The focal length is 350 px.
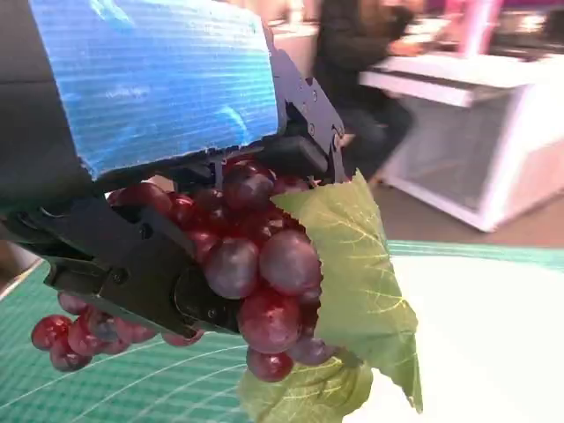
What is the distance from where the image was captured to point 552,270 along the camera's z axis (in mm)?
351

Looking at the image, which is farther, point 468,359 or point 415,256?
point 415,256

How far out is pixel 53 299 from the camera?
33.4 cm

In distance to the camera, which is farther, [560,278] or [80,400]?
[560,278]

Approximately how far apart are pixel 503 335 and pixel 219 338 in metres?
0.23

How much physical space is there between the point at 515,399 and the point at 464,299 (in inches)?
3.86

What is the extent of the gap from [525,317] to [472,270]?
6.9 cm

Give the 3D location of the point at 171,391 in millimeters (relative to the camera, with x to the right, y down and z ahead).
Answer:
(-79, 128, 247)

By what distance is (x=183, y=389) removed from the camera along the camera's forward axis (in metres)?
0.25

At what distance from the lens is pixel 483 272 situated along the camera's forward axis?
0.35 meters

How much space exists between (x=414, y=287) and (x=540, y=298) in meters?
0.11

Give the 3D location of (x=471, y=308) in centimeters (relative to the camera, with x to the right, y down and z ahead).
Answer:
(17.1, 8.5, 30.7)

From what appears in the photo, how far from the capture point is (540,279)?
0.34 meters

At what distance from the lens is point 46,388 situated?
25.1 cm

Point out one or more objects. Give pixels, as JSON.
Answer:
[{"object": "grapes", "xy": [242, 265]}, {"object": "green leaf", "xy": [361, 292]}]

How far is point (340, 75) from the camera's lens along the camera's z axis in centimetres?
177.5

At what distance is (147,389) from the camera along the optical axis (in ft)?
0.82
